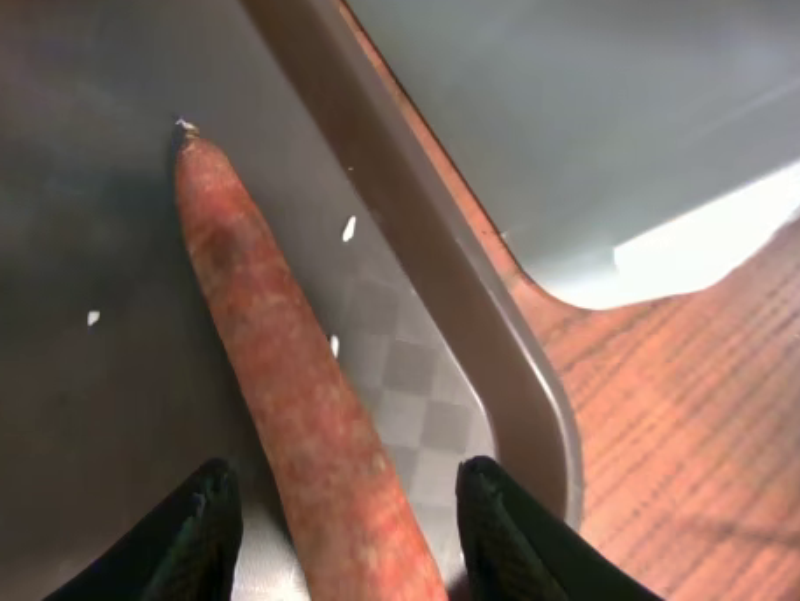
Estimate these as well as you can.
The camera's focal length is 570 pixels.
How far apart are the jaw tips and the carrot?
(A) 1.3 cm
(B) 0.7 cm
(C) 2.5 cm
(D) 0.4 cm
(C) 2.5 cm

